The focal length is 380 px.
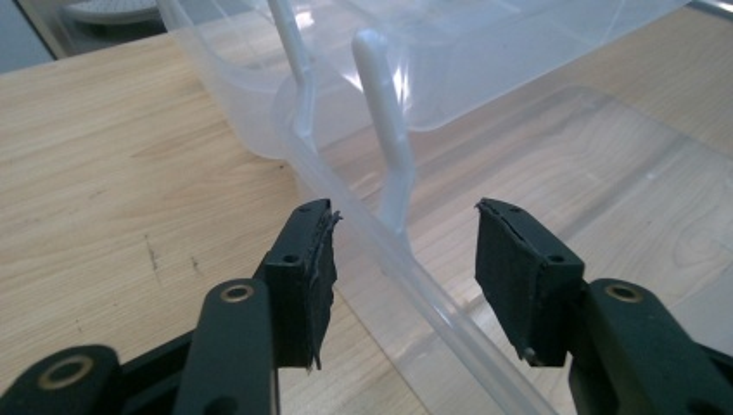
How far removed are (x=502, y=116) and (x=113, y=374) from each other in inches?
12.69

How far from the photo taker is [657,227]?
0.802ft

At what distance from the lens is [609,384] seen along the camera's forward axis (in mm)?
61

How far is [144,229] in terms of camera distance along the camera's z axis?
239 mm

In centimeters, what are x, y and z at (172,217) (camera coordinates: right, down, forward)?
(-12.8, 0.6, 24.5)

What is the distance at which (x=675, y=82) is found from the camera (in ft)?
1.18

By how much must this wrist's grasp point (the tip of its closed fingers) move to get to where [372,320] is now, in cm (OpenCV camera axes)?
(-0.7, 5.9, 9.2)

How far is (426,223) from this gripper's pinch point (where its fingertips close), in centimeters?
13.7

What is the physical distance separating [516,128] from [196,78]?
11.38 inches

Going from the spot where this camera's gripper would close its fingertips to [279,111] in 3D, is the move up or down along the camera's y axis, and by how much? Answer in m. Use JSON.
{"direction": "up", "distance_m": 0.042}

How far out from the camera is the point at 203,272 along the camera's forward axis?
0.722ft

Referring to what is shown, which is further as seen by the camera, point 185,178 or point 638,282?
point 185,178

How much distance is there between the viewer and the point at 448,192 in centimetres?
26.3

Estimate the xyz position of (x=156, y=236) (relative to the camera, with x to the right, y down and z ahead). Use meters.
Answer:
(-0.133, 0.018, 0.236)

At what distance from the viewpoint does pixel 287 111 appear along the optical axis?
0.507 feet

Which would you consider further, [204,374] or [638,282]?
[638,282]

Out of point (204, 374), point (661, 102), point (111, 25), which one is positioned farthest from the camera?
point (111, 25)

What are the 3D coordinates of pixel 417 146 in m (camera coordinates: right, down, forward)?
(0.039, -0.048, 0.294)

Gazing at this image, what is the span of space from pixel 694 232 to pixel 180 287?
322mm

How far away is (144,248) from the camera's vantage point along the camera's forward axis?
9.06 inches

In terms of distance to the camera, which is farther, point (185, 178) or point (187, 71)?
point (187, 71)

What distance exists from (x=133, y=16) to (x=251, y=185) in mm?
1678

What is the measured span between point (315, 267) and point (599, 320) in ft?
0.17

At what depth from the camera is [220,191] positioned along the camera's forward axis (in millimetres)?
260

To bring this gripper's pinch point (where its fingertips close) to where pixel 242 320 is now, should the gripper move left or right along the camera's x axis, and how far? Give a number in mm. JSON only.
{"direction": "left", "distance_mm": 30}

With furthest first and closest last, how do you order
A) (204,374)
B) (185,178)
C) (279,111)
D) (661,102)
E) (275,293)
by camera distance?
(661,102)
(185,178)
(279,111)
(275,293)
(204,374)

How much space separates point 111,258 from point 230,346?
0.22 metres
